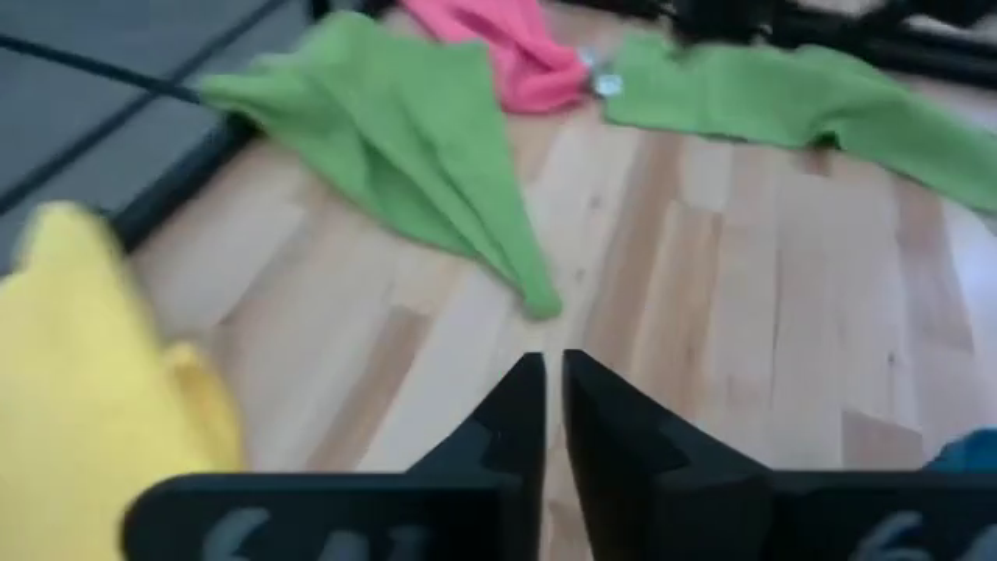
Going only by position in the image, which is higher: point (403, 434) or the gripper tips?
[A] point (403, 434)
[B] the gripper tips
B
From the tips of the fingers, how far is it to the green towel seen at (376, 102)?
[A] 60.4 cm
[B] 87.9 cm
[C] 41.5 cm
C
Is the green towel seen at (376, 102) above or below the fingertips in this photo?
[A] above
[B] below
A
